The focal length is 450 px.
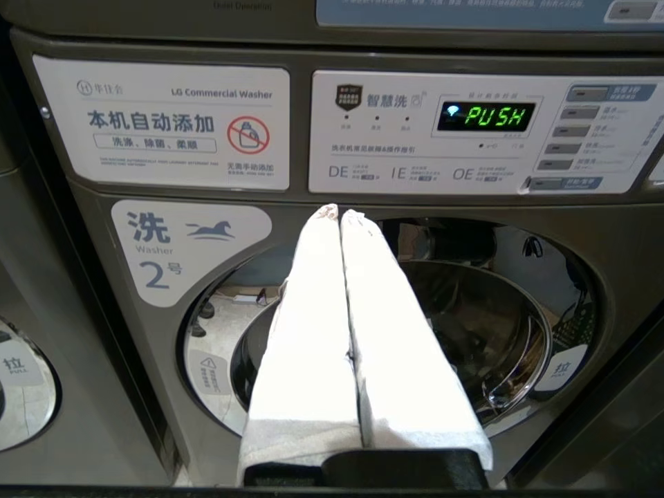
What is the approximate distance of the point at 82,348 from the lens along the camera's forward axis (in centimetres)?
58.5

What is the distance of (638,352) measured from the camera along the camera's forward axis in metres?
0.67

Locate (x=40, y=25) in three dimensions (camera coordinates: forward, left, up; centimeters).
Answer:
(29.1, 19.5, 15.0)

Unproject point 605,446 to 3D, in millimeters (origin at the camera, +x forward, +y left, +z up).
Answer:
(787, -456, -331)

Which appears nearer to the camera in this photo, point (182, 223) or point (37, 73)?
point (37, 73)

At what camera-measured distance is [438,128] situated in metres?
0.35

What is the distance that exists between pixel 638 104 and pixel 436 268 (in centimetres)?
21.7

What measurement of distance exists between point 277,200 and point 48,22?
0.675 ft

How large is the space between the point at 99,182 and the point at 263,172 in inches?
5.63

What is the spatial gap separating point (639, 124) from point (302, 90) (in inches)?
10.20

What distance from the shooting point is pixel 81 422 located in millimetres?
695

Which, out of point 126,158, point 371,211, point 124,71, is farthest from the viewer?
point 371,211

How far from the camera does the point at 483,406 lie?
27.46 inches

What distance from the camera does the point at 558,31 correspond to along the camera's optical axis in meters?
0.31

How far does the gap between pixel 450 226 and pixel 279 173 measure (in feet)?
0.56

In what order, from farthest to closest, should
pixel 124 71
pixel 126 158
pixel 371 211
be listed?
1. pixel 371 211
2. pixel 126 158
3. pixel 124 71

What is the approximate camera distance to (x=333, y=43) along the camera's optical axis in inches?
11.87

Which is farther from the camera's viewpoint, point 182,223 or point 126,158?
point 182,223

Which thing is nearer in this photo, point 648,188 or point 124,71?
point 124,71

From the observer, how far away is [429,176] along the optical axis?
380 millimetres

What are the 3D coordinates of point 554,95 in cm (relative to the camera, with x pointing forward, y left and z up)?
(34.0, -16.0, 11.1)

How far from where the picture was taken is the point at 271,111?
33.4 centimetres

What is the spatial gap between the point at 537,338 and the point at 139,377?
0.59 meters
